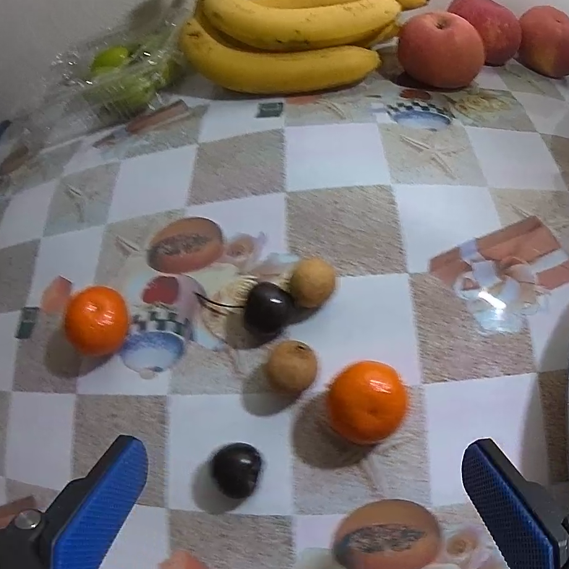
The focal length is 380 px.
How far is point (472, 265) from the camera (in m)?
0.200
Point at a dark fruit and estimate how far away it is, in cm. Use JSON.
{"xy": [238, 462], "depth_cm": 16.2}
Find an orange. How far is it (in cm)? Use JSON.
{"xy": [368, 395], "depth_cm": 15.4}
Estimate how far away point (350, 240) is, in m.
0.214
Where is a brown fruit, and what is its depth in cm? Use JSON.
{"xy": [293, 365], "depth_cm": 17.1}
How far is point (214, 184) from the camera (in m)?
0.240
